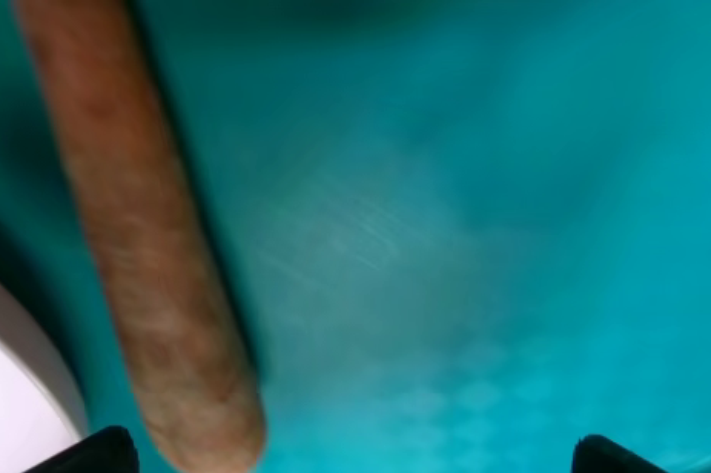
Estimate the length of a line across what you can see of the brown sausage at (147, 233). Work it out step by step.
Physical span ≈ 2.1 cm
Endpoints: (91, 251), (196, 218)
Span in pixels = √((196 - 91)² + (251 - 218)²) = 110 px
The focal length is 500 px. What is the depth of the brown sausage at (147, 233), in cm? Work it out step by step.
Distance = focal length × physical span / span in pixels = 500 × 2.1 / 110 = 9.5 cm
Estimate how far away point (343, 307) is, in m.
0.130
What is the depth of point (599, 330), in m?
0.141
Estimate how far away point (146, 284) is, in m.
0.098
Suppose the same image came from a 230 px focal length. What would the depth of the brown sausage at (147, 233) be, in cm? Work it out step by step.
Distance = focal length × physical span / span in pixels = 230 × 2.1 / 110 = 4.4 cm
